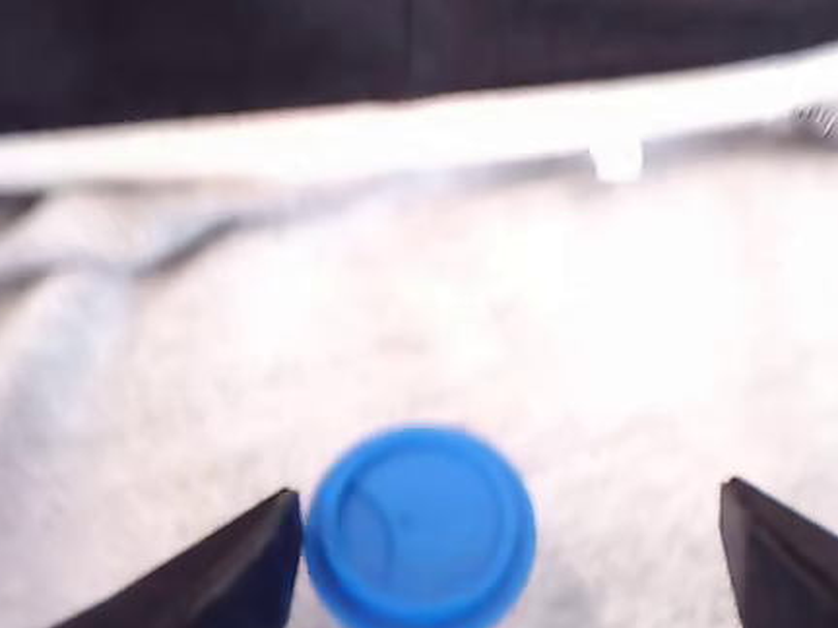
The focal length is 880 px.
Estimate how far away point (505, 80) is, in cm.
20.8
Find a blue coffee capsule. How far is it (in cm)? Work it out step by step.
Position in the image: (419, 535)
Endpoints: (338, 621), (503, 456)
Size in pixels = √((503 − 338)² + (621 − 456)²) = 233 px
Real size ≈ 3.7 cm
Depth = focal length × real size / size in pixels = 880 × 3.7 / 233 = 14.0 cm
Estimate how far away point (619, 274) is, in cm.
21.9
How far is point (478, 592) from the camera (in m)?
0.133
